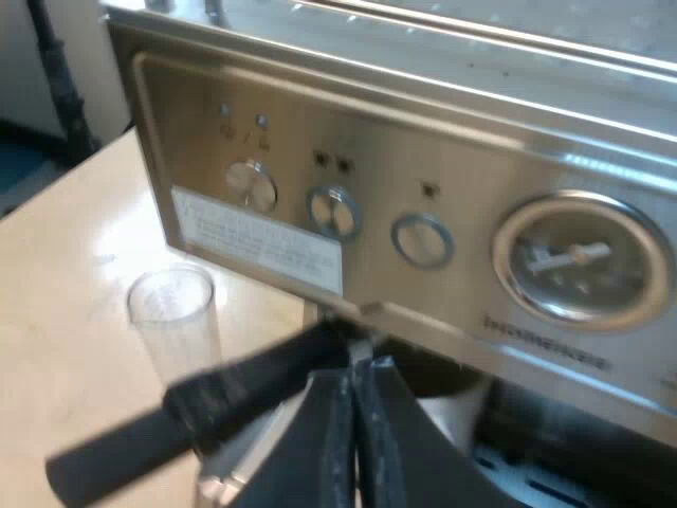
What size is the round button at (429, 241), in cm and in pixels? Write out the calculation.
Physical size ≈ 1.9 cm
Edge pixels: (392, 241), (452, 241)
Size in the image = 452 − 392 = 60 px
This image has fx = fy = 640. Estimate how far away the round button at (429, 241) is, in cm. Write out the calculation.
Depth = focal length × physical size / size in the image = 640 × 1.9 / 60 = 20.3 cm
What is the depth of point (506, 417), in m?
0.389
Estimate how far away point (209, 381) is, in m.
0.245
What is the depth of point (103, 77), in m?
1.480
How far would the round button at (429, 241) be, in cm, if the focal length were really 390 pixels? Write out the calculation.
Depth = focal length × physical size / size in the image = 390 × 1.9 / 60 = 12.3 cm
